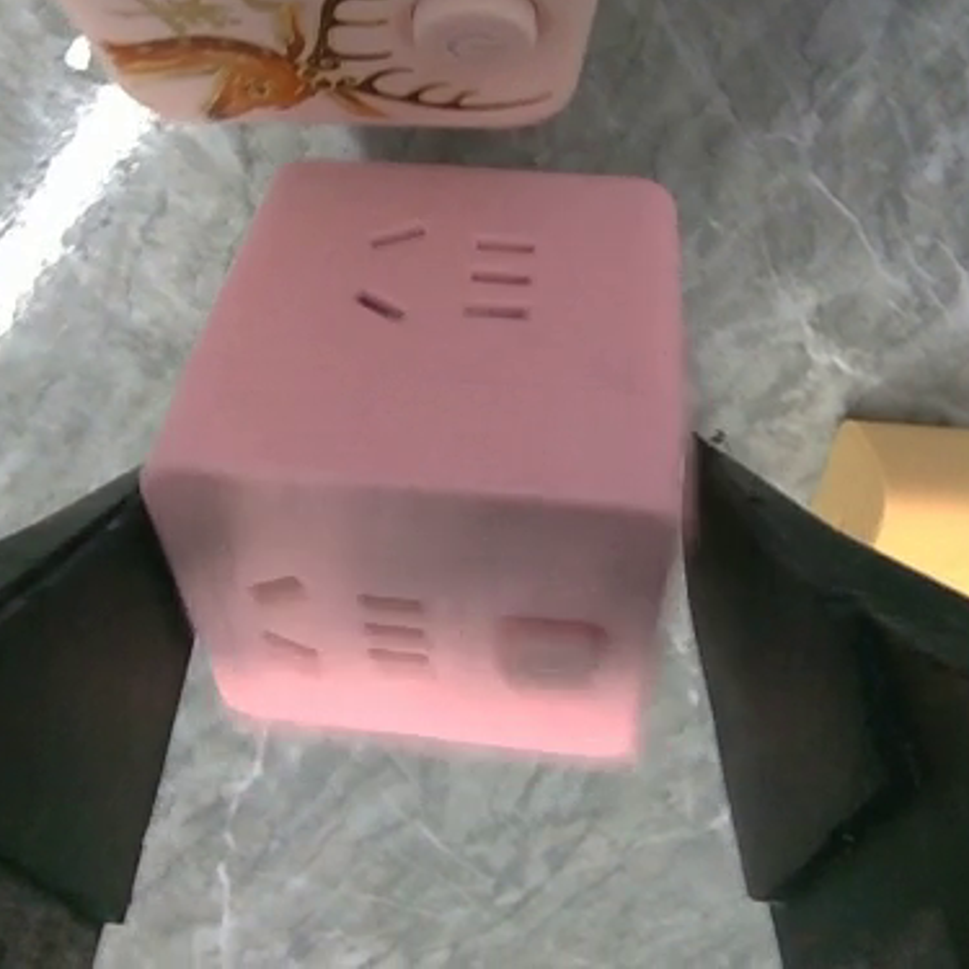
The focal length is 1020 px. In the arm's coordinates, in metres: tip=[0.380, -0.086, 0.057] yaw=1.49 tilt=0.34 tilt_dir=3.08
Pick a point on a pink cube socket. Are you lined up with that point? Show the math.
Pink cube socket: pixel (440, 453)
Spot straight below the gripper: (442, 470)
Offset right in the image ≈ 0.002 m
Offset up in the image ≈ 0.026 m
Image right, in the arm's axes = (cos(yaw), sin(yaw)) = (cos(1.49), sin(1.49)) = (0.081, 0.997)
Image up, in the arm's axes = (-sin(yaw), cos(yaw)) = (-0.997, 0.081)
Move = offset right × image right + offset up × image up = 0.002 × (0.081, 0.997) + 0.026 × (-0.997, 0.081) = (-0.026, 0.004) m
Target = tip + move = (0.380, -0.086) + (-0.026, 0.004) = (0.354, -0.082) m
Length of the move = √((-0.026)² + 0.004²) = 0.026 m
Lined up (within 0.02 m)? 0.026 ≥ 0.02, so no
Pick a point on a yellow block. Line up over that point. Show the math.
Yellow block: pixel (965, 512)
Spot straight below the gripper: (442, 470)
Offset right in the image ≈ 0.093 m
Offset up in the image ≈ -0.028 m
Image right, in the arm's axes = (cos(yaw), sin(yaw)) = (cos(1.49), sin(1.49)) = (0.081, 0.997)
Image up, in the arm's axes = (-sin(yaw), cos(yaw)) = (-0.997, 0.081)
Move = offset right × image right + offset up × image up = 0.093 × (0.081, 0.997) + (-0.028) × (-0.997, 0.081) = (0.035, 0.090) m
Target = tip + move = (0.380, -0.086) + (0.035, 0.090) = (0.415, 0.004) m
Length of the move = √(0.035² + 0.090²) = 0.097 m
Already lined up (within 0.02 m)? 0.097 ≥ 0.02, so no
